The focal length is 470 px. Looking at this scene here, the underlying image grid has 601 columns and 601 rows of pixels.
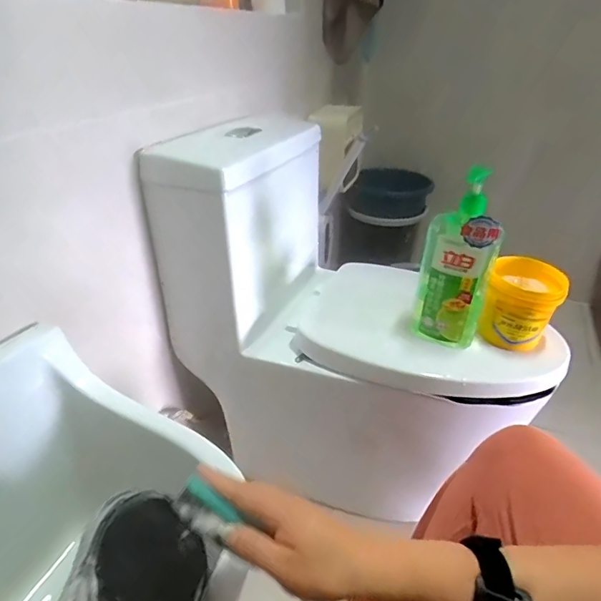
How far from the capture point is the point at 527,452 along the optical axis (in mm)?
593

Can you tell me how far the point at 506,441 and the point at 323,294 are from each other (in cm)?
50.8

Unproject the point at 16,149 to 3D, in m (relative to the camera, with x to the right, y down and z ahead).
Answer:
(-0.446, -0.237, 0.736)

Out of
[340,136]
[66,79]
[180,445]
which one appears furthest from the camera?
[340,136]

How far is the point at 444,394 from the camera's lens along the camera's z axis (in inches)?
29.31

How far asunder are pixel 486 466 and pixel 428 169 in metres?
1.342

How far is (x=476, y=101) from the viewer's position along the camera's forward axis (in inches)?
43.61

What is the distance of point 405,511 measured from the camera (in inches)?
39.36

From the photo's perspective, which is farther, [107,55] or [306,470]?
[306,470]

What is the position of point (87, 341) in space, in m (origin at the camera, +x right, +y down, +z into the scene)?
(-0.392, 0.076, 0.863)

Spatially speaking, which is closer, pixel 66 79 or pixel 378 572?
pixel 378 572

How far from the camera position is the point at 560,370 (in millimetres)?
773

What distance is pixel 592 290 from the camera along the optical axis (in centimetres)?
166.1

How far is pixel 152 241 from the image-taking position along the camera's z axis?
2.672 feet

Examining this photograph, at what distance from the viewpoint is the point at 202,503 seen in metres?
0.361

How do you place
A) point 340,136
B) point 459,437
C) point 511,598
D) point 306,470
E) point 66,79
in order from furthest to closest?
point 340,136
point 306,470
point 459,437
point 66,79
point 511,598

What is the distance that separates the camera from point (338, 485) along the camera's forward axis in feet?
3.342

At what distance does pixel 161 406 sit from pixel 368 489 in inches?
18.60

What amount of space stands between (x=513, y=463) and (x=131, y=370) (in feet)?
2.215

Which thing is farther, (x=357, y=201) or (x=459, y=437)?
(x=357, y=201)

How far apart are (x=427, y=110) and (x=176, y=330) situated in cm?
97.5

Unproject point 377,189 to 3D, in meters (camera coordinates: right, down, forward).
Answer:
(0.275, -0.399, 1.681)

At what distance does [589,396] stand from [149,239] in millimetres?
1462
